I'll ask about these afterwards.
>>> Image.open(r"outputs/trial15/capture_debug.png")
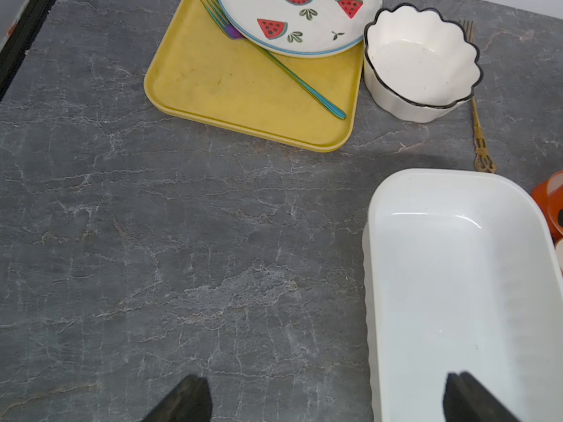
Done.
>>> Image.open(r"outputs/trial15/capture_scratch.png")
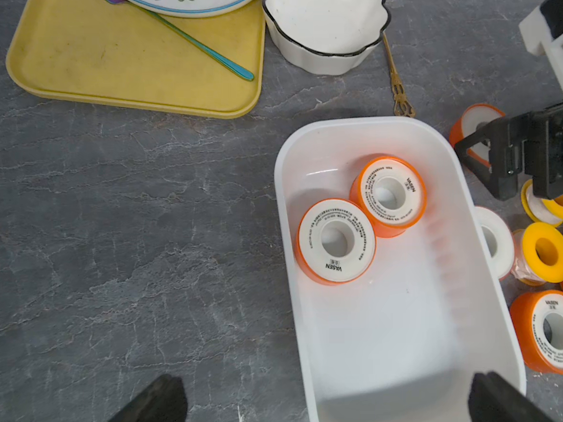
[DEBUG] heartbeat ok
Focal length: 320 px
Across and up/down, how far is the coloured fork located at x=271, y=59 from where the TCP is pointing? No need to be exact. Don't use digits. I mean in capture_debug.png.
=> six centimetres left and six centimetres up
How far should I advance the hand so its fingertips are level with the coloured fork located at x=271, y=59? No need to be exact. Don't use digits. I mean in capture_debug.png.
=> thirty-five centimetres
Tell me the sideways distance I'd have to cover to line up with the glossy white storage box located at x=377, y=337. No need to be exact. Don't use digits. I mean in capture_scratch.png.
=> five centimetres right
